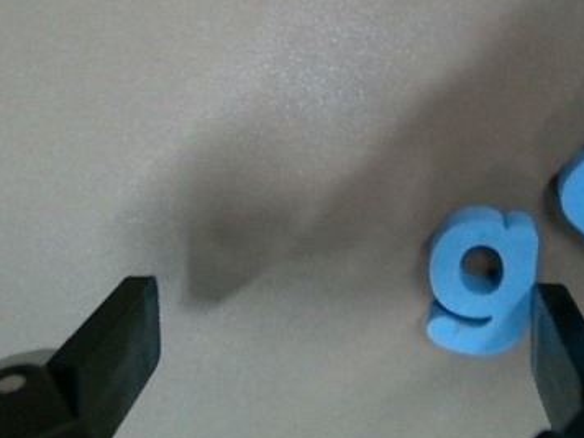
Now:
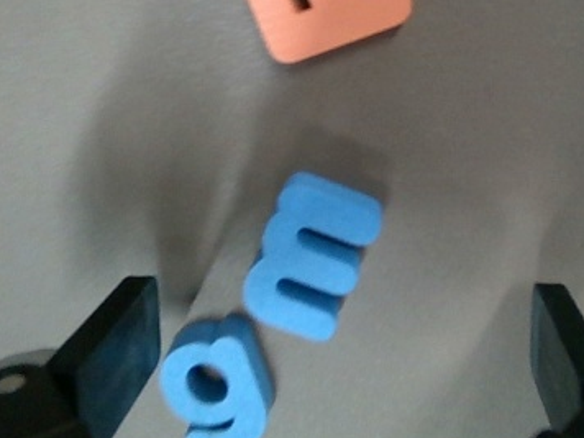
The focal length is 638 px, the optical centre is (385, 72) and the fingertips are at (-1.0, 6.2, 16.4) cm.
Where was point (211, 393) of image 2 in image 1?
[480, 282]
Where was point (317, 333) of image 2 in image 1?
out of view
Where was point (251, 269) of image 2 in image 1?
[583, 161]
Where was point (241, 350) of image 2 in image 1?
[533, 244]
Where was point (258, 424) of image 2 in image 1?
[516, 329]
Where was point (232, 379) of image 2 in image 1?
[508, 273]
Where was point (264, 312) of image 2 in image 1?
[577, 211]
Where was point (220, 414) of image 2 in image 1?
[480, 307]
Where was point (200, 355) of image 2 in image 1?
[487, 236]
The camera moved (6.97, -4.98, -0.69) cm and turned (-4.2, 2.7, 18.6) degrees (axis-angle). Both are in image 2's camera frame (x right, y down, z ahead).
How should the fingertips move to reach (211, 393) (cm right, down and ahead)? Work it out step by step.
Same point in image 1: (480, 282)
Lens distortion: small
Without the rotation = (480, 282) rotated by (4.2, -2.7, -18.6) degrees = (501, 196)
Parallax in x = 501 - 211 = 290 px
Pixels from centre = 501 - 385 = 116 px
Depth = (focal length × move right - pixels from centre × move ahead) / parallax = (638 × 6.97 - 116 × (-0.69)) / 290 = (4446.86 - (-80.04)) / 290 = 4526.9 / 290 = 15.6 cm
Right of the camera = (x - centre x) × depth / focal length = (211 - 385) × 15.6 / 638 = -4.3 cm
Down from the camera = (y - centre y) × depth / focal length = (393 - 72) × 15.6 / 638 = 7.8 cm
Offset = (right, down, depth) - fingertips = (-4.3, 7.8, 15.6) - (-1.0, 6.2, 16.4) = (-3.3, 1.6, -0.8) cm
If I closed now, would that point be between the fingertips? maybe
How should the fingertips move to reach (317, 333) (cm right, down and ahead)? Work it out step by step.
Same point in image 1: out of view, so can't triangulate
Estimated depth ≈ 15.0 cm
Right of the camera = (x - centre x) × depth / focal length = (317 - 385) × 15.0 / 638 = -1.6 cm
Down from the camera = (y - centre y) × depth / focal length = (333 - 72) × 15.0 / 638 = 6.1 cm
Offset = (right, down, depth) - fingertips = (-1.6, 6.1, 15.0) - (-1.0, 6.2, 16.4) = (-0.6, -0.1, -1.4) cm
If I closed now, would that point be between the fingertips? yes
